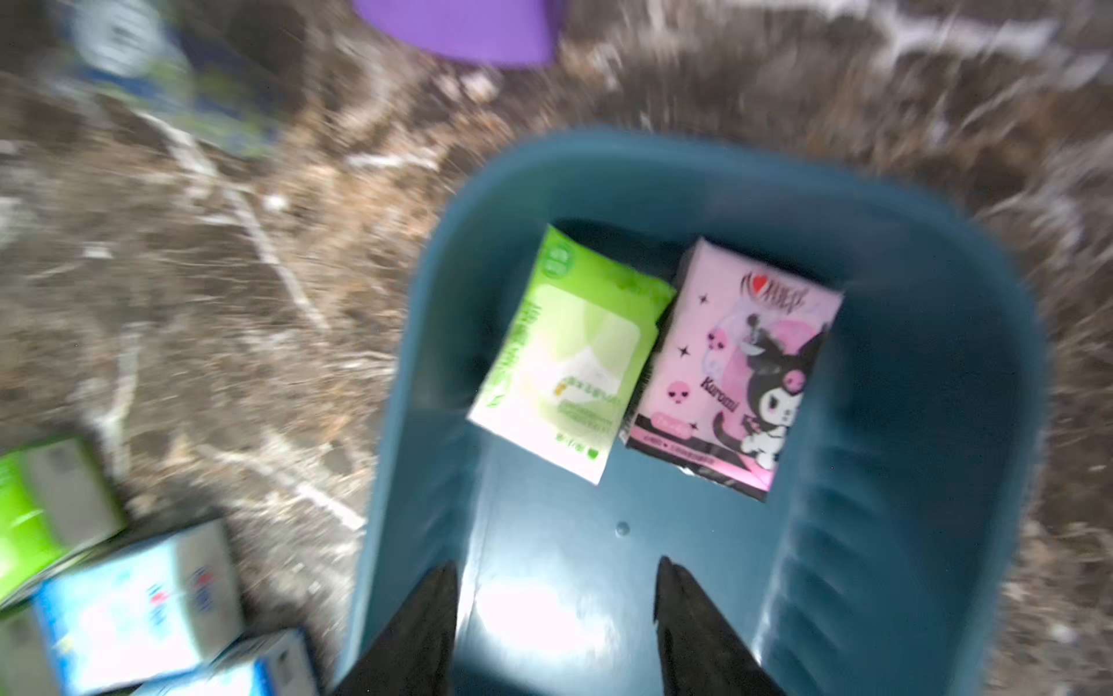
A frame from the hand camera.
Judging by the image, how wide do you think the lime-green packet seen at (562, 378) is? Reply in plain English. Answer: roughly 4.8 cm
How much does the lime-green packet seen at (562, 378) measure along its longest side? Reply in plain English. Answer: Looks like 6.9 cm.
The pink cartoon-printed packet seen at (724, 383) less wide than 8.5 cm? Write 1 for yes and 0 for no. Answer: 1
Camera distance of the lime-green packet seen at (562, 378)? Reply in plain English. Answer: That's 13.7 cm.
